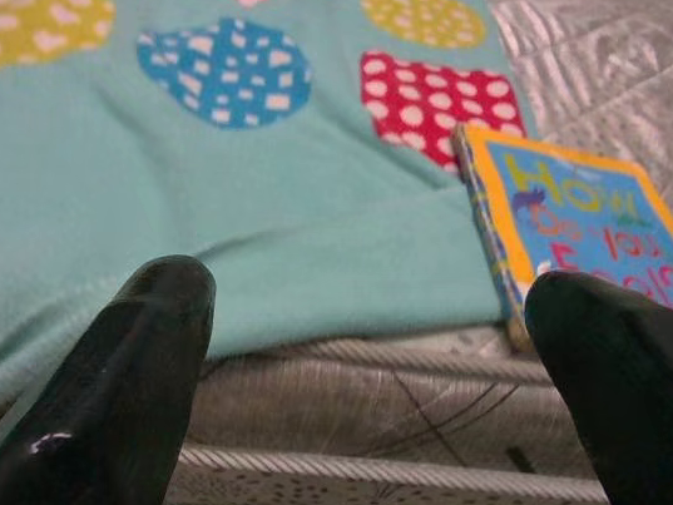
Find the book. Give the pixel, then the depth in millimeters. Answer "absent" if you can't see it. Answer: x=613, y=233, 343 mm
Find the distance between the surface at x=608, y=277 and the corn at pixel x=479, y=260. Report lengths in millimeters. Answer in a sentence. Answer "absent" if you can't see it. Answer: absent
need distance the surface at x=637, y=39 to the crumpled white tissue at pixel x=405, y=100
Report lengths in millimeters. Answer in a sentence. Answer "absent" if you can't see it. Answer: absent
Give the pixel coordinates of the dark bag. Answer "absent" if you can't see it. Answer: absent
